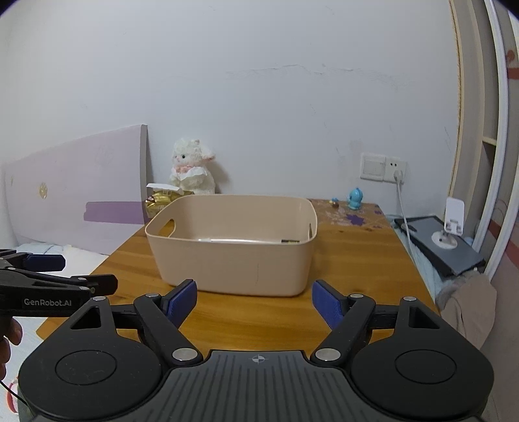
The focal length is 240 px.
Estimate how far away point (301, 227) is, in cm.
52.4
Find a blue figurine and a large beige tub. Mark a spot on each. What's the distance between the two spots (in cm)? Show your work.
Blue figurine: pixel (356, 197), depth ≈ 72.6 cm
Large beige tub: pixel (235, 243), depth ≈ 34.2 cm
Gap across the image ≈ 36.3 cm
Depth gap = 72.6 − 34.2 = 38.4 cm
Total distance = √(gap across the image² + depth gap²) = √(36.3² + 38.4²) = 52.8 cm
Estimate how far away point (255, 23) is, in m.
0.58
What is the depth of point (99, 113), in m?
0.78
